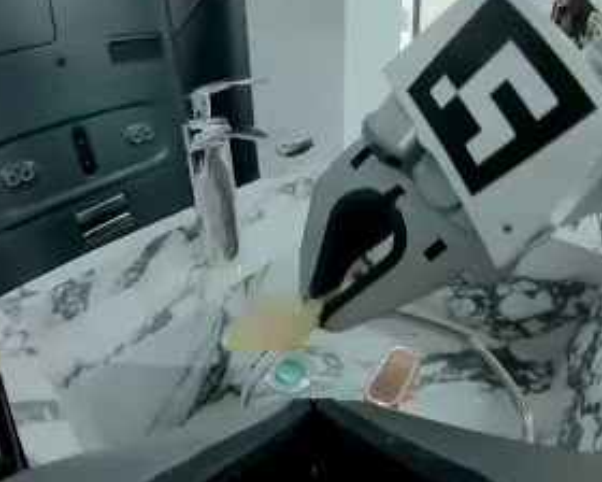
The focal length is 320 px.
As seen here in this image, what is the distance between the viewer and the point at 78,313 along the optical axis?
0.917ft

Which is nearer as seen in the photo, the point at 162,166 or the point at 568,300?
the point at 568,300

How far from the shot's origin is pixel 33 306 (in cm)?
24.1

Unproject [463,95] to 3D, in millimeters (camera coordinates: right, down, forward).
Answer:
(58, -52, 103)

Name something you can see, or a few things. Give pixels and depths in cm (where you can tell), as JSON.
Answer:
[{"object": "black appliance", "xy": [20, 65]}, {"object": "brown knob", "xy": [394, 379], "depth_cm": 27.7}, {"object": "teal drain plug", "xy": [293, 371], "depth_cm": 37.8}, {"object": "sponge", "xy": [263, 328], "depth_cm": 20.4}]

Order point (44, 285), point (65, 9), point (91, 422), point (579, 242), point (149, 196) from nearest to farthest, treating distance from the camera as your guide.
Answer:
point (91, 422) → point (44, 285) → point (579, 242) → point (65, 9) → point (149, 196)

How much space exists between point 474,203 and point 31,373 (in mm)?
271

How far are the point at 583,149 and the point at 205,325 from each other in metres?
0.311

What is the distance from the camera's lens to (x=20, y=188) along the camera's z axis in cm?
45.1

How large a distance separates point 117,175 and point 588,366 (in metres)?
0.755

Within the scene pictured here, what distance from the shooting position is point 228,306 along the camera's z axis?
0.323 meters

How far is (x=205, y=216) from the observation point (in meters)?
0.316

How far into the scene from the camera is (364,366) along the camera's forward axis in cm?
37.6

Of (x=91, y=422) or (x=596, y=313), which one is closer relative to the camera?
(x=91, y=422)

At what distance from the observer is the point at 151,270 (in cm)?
32.9

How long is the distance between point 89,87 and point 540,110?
653mm

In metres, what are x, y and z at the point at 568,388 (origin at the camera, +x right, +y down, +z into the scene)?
(0.264, 0.146, 0.249)

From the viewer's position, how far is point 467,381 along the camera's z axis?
341 millimetres
